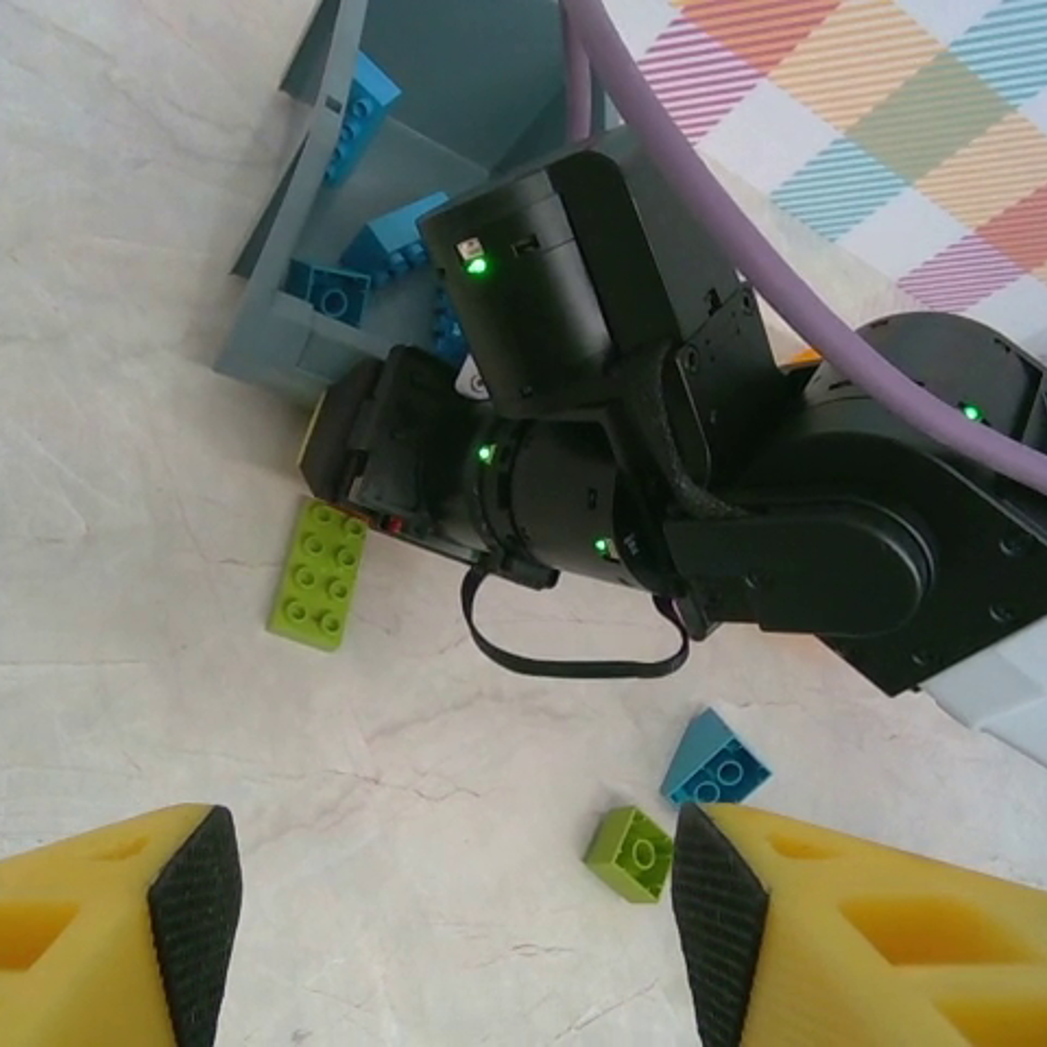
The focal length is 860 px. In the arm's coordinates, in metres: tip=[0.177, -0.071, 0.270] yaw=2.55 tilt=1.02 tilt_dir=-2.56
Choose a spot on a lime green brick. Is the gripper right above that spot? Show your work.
Lime green brick: pixel (315, 598)
Spot straight below the gripper: (55, 912)
Gap right in the image ~ 0.082 m
Gap up in the image ~ 0.126 m
Image right, in the arm's axes = (cos(yaw), sin(yaw)) = (cos(2.55), sin(2.55)) = (-0.830, 0.558)
Image up, in the arm's axes = (-sin(yaw), cos(yaw)) = (-0.558, -0.830)
Move = gap right * image right + gap up * image up = 0.082 * (-0.830, 0.558) + 0.126 * (-0.558, -0.830) = (-0.138, -0.059) m
Goal = tip + move = (0.177, -0.071) + (-0.138, -0.059) = (0.039, -0.130) m
Distance to move = sqrt((-0.138)**2 + (-0.059)**2) = 0.150 m
Lined up (within 0.02 m)? 0.150 >= 0.02, so no
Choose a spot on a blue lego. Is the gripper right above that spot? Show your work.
Blue lego: pixel (716, 768)
Spot straight below the gripper: (55, 912)
Gap right in the image ~ 0.300 m
Gap up in the image ~ 0.069 m
Image right, in the arm's axes = (cos(yaw), sin(yaw)) = (cos(2.55), sin(2.55)) = (-0.830, 0.558)
Image up, in the arm's axes = (-sin(yaw), cos(yaw)) = (-0.558, -0.830)
Move = gap right * image right + gap up * image up = 0.300 * (-0.830, 0.558) + 0.069 * (-0.558, -0.830) = (-0.288, 0.110) m
Goal = tip + move = (0.177, -0.071) + (-0.288, 0.110) = (-0.111, 0.039) m
Distance to move = sqrt((-0.288)**2 + 0.110**2) = 0.308 m
Lined up (within 0.02 m)? 0.308 >= 0.02, so no
